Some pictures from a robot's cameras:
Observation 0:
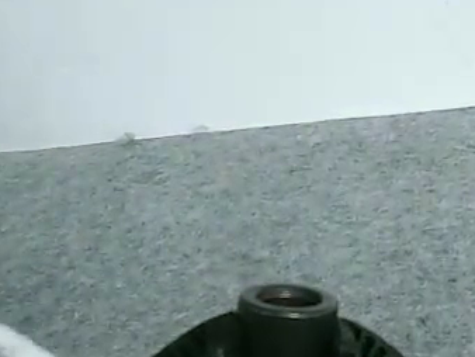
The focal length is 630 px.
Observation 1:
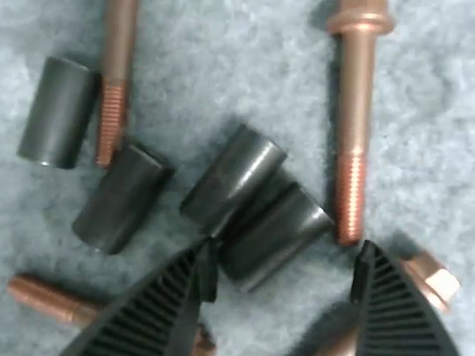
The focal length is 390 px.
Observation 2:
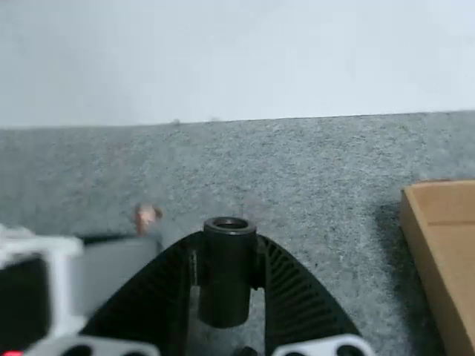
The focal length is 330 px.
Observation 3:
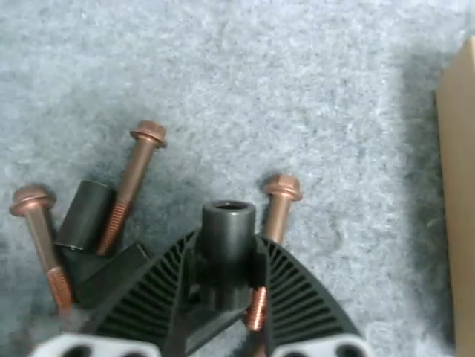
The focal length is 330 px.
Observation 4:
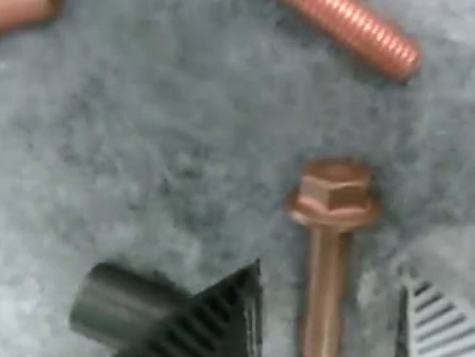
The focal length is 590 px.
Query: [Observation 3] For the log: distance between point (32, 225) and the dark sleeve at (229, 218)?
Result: 0.110m
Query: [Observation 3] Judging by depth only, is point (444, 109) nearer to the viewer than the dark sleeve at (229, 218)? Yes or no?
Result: no
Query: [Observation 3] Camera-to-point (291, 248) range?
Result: 0.164m
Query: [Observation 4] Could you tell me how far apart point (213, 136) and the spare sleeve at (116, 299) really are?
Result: 0.046m
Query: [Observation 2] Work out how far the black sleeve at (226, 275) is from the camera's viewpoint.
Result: 0.117m
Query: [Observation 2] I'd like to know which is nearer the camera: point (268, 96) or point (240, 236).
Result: point (240, 236)
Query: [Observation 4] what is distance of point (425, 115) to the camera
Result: 0.122m
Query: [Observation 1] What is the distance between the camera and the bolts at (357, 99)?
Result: 0.114m
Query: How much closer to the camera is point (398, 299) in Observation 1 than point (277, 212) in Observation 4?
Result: 0.045m
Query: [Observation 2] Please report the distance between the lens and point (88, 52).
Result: 0.455m
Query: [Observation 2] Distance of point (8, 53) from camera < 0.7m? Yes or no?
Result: yes
